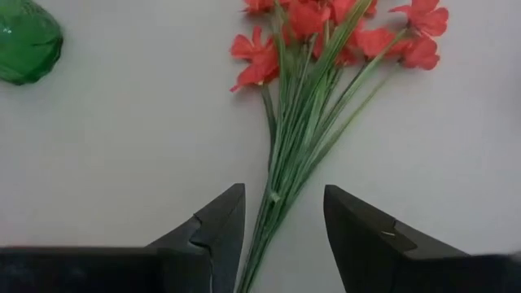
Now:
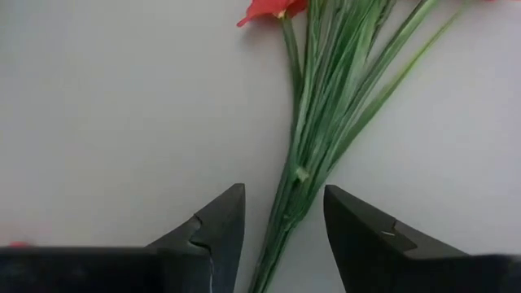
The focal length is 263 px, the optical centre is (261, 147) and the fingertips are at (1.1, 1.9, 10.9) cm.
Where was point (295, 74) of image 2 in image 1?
[271, 124]
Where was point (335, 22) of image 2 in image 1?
[297, 89]
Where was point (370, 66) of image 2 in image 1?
[324, 118]
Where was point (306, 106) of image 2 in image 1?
[278, 146]
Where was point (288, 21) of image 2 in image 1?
[266, 88]
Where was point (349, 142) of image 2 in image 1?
[310, 173]
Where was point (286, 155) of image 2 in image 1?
[266, 181]
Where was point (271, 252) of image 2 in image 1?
[254, 255]
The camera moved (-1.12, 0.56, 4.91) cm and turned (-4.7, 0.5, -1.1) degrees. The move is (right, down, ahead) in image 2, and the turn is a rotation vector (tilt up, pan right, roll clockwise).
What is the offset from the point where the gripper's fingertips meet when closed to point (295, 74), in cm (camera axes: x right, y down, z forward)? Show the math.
In image 1: (271, 124)
Lens distortion: small
With the camera's turn undone = (271, 124) rotated by (4.7, -0.5, 1.1) degrees = (269, 102)
Disparity in y = 102 − 74 = 28 px
Pixels from centre = 102 − 147 = -45 px
Depth = (focal length × move down − pixels from centre × move ahead) ÷ disparity = (263 × 0.56 − (-45) × 4.91) ÷ 28 = (147.28 − (-220.95)) ÷ 28 = 368.23 ÷ 28 = 13.2 cm
Right of the camera = (x − centre x) × depth ÷ focal length = (295 − 261) × 13.2 ÷ 263 = 1.7 cm
Down from the camera = (y − centre y) × depth ÷ focal length = (74 − 147) × 13.2 ÷ 263 = -3.7 cm
Offset = (right, down, depth) − fingertips = (1.7, -3.7, 13.2) − (1.1, 1.9, 10.9) = (0.6, -5.6, 2.3) cm
Between the fingers? no
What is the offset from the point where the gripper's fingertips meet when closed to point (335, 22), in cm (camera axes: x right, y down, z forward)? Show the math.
In image 1: (297, 89)
Lens distortion: small
With the camera's turn undone = (297, 89) rotated by (4.7, -0.5, 1.1) degrees = (297, 67)
Disparity in y = 67 − 22 = 45 px
Pixels from centre = 67 − 147 = -80 px
Depth = (focal length × move down − pixels from centre × move ahead) ÷ disparity = (263 × 0.56 − (-80) × 4.91) ÷ 45 = (147.28 − (-392.8)) ÷ 45 = 540.08 ÷ 45 = 12.0 cm
Right of the camera = (x − centre x) × depth ÷ focal length = (335 − 261) × 12.0 ÷ 263 = 3.4 cm
Down from the camera = (y − centre y) × depth ÷ focal length = (22 − 147) × 12.0 ÷ 263 = -5.7 cm
Offset = (right, down, depth) − fingertips = (3.4, -5.7, 12.0) − (1.1, 1.9, 10.9) = (2.3, -7.6, 1.1) cm
Between the fingers? no
